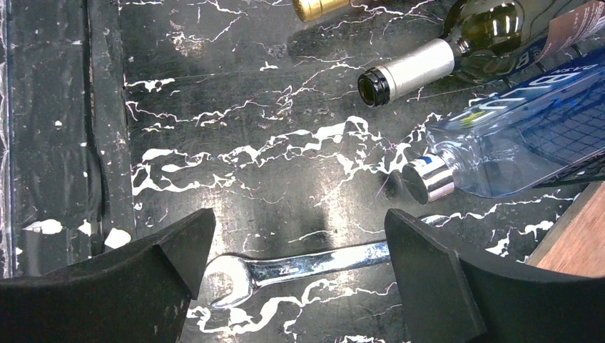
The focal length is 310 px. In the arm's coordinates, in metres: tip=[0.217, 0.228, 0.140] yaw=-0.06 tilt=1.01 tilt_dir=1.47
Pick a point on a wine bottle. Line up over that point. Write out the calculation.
Wine bottle: pixel (503, 33)
Going straight down, the gripper lands at: (290, 216)
Gap right in the picture ≈ 0.154 m
Gap up in the picture ≈ 0.129 m
Picture right, in the arm's axes = (cos(yaw), sin(yaw)) = (cos(-0.06), sin(-0.06)) = (0.998, -0.060)
Picture up, in the arm's axes = (-sin(yaw), cos(yaw)) = (0.060, 0.998)
Move = gap right × picture right + gap up × picture up = 0.154 × (0.998, -0.060) + 0.129 × (0.060, 0.998) = (0.161, 0.120) m
Goal = tip + move = (0.217, 0.228) + (0.161, 0.120) = (0.378, 0.348) m
Distance to move = √(0.161² + 0.120²) = 0.201 m
Lined up already (within 0.02 m)? 0.201 ≥ 0.02, so no
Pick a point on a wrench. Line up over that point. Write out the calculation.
Wrench: pixel (252, 274)
Going straight down, the gripper lands at: (290, 216)
Gap right in the picture ≈ -0.032 m
Gap up in the picture ≈ -0.049 m
Picture right, in the arm's axes = (cos(yaw), sin(yaw)) = (cos(-0.06), sin(-0.06)) = (0.998, -0.060)
Picture up, in the arm's axes = (-sin(yaw), cos(yaw)) = (0.060, 0.998)
Move = gap right × picture right + gap up × picture up = -0.032 × (0.998, -0.060) + (-0.049) × (0.060, 0.998) = (-0.035, -0.047) m
Goal = tip + move = (0.217, 0.228) + (-0.035, -0.047) = (0.182, 0.181) m
Distance to move = √((-0.035)² + (-0.047)²) = 0.059 m
Lined up already (within 0.02 m)? 0.059 ≥ 0.02, so no
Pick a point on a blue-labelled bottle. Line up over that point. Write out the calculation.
Blue-labelled bottle: pixel (530, 132)
Going straight down, the gripper lands at: (290, 216)
Gap right in the picture ≈ 0.166 m
Gap up in the picture ≈ 0.055 m
Picture right, in the arm's axes = (cos(yaw), sin(yaw)) = (cos(-0.06), sin(-0.06)) = (0.998, -0.060)
Picture up, in the arm's axes = (-sin(yaw), cos(yaw)) = (0.060, 0.998)
Move = gap right × picture right + gap up × picture up = 0.166 × (0.998, -0.060) + 0.055 × (0.060, 0.998) = (0.169, 0.045) m
Goal = tip + move = (0.217, 0.228) + (0.169, 0.045) = (0.386, 0.273) m
Distance to move = √(0.169² + 0.045²) = 0.175 m
Lined up already (within 0.02 m)? 0.175 ≥ 0.02, so no
